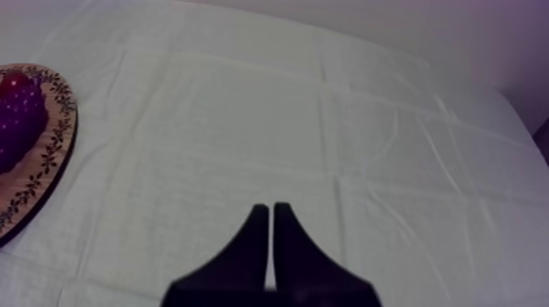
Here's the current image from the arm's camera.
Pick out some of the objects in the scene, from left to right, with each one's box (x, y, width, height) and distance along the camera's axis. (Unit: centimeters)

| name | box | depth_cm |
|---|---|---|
| round wooden board | [0, 64, 78, 183] | 24.0 |
| white tablecloth | [0, 0, 549, 307] | 38.5 |
| purple grape bunch | [0, 78, 48, 95] | 25.3 |

